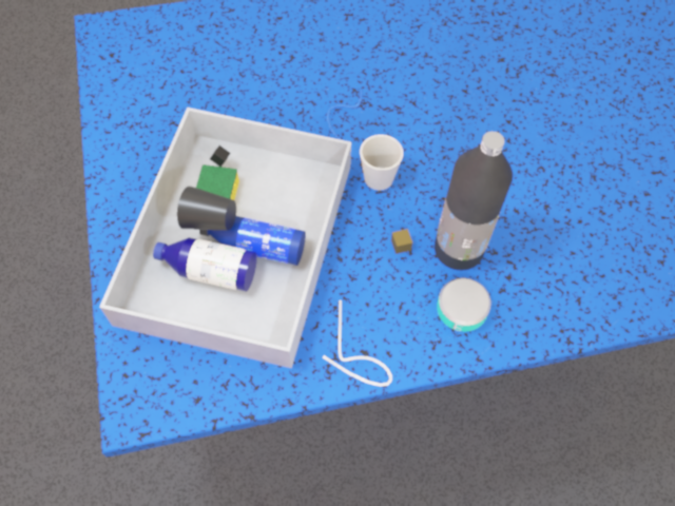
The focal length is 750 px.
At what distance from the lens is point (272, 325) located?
1221 millimetres

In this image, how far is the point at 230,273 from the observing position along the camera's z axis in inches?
47.21

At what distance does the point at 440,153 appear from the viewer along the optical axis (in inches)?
54.73

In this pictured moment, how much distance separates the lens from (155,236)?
1297 mm

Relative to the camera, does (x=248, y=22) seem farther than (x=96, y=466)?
No

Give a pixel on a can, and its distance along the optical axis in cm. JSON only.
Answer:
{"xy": [463, 304], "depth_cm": 120.6}

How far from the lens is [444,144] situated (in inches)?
55.09

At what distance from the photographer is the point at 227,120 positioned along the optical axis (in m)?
1.335

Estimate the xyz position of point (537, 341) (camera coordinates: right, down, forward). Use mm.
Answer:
(328, 144, 1214)

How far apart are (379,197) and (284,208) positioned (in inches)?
6.74

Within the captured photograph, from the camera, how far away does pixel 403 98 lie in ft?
4.760

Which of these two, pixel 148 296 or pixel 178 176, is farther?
pixel 178 176

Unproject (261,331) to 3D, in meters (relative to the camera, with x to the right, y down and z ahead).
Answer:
(-0.124, 0.127, 1.216)

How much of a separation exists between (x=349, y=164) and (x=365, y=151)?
5.2 centimetres

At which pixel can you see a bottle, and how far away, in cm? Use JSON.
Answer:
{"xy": [473, 203], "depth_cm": 108.9}

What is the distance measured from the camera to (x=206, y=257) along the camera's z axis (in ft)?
3.950

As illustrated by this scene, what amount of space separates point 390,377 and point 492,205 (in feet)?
1.038

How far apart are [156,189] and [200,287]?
0.182 metres
